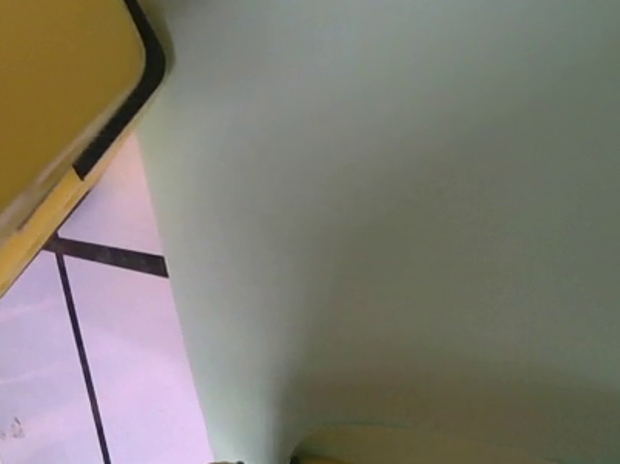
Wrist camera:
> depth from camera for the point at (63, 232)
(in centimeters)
12.8 centimeters
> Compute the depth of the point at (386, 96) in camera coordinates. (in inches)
2.6 inches
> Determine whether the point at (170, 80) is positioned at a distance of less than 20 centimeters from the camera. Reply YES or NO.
YES
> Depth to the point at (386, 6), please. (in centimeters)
6.5 centimeters
